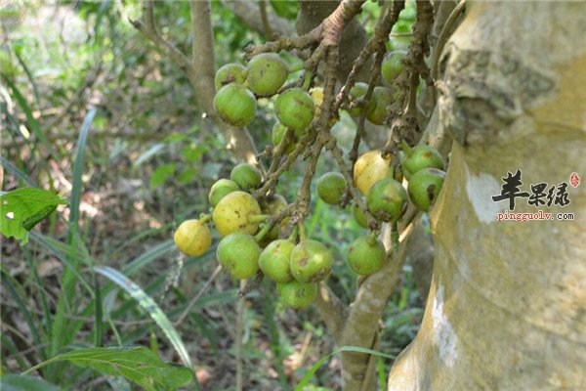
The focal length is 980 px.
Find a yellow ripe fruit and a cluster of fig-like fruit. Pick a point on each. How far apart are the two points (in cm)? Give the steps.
Yellow ripe fruit: pixel (236, 213), depth ≈ 63.4 cm
Cluster of fig-like fruit: pixel (256, 212), depth ≈ 63.9 cm
Difference across the image ≈ 1.2 cm
Depth difference = 63.9 - 63.4 = 0.5 cm
Total distance = √(difference across the image² + depth difference²) = √(1.2² + 0.5²) = 1.3 cm
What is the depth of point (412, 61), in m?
0.631
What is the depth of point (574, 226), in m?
0.480
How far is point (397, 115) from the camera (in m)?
0.632
